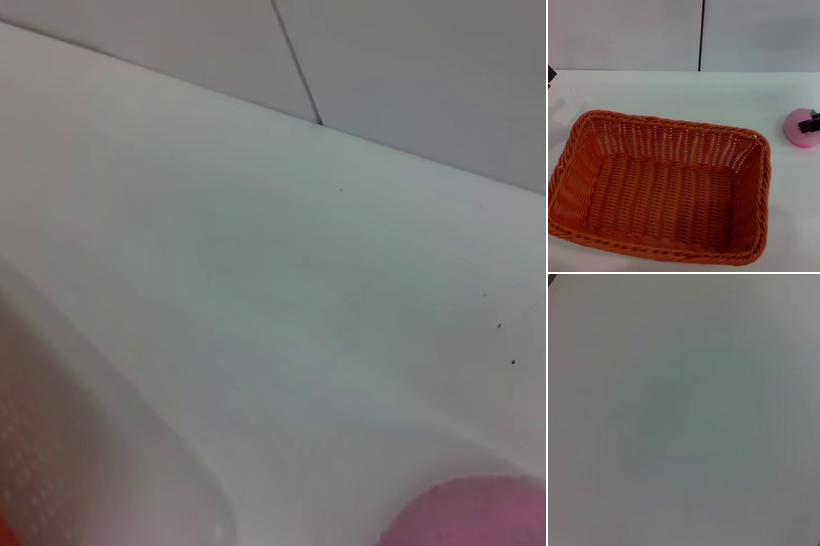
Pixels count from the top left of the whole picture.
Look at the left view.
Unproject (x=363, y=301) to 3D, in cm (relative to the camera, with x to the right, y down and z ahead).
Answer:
(3.8, 1.2, 28.6)

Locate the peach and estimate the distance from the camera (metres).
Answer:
[481, 516], 0.223 metres

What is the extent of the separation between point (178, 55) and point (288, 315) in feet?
0.584

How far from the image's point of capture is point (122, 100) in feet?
1.381

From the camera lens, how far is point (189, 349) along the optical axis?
0.302 m

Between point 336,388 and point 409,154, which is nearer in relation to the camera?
point 336,388

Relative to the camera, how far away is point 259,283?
1.016 ft

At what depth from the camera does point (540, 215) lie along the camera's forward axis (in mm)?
281

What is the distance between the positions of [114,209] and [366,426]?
18.7 centimetres

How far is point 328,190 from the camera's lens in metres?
0.327

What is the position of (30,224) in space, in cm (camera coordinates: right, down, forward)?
(-13.3, -2.6, 38.4)

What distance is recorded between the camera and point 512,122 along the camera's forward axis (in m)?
0.257

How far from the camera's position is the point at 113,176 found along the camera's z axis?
385mm

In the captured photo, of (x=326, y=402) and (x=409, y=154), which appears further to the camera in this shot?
(x=409, y=154)

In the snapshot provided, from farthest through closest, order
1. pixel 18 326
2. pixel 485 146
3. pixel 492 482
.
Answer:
pixel 18 326 → pixel 485 146 → pixel 492 482

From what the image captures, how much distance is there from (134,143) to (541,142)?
0.228 m

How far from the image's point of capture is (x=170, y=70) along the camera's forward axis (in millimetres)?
410

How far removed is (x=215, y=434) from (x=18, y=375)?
10.9cm
